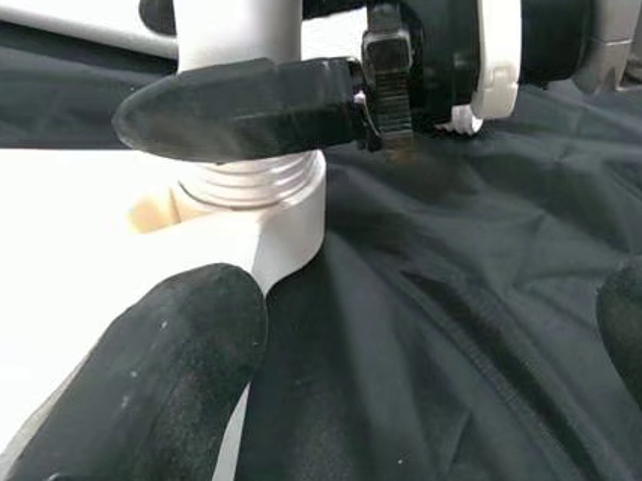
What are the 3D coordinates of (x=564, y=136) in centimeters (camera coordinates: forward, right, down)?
(32.8, 13.4, -5.8)

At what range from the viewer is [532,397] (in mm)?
211

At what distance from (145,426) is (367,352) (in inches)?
6.48

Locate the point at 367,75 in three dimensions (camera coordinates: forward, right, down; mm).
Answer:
(160, 12, -43)

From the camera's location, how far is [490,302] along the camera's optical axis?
0.242 metres

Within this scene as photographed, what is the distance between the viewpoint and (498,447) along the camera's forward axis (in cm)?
19.5

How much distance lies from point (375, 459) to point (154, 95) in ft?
0.416

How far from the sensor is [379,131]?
17.5 cm

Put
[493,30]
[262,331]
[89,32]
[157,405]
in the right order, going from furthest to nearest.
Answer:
[89,32] > [493,30] > [262,331] > [157,405]

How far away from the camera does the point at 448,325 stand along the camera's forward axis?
0.764ft

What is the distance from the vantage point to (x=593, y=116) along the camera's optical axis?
0.341 metres

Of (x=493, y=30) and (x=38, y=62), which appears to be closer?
(x=493, y=30)

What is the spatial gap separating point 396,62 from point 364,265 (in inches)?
4.60

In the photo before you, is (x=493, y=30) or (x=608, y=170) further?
(x=608, y=170)

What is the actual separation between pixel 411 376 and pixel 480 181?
0.126 m

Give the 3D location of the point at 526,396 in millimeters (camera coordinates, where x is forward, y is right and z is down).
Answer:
(210, 73, 55)

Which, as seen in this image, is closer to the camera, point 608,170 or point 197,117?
point 197,117

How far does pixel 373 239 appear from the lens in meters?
0.269

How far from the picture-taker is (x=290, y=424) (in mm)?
202

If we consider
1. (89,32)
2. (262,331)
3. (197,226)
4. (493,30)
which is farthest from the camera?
(89,32)

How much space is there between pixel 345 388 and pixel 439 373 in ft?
0.114

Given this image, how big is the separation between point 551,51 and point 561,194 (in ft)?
0.460

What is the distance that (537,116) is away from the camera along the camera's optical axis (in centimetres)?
34.4
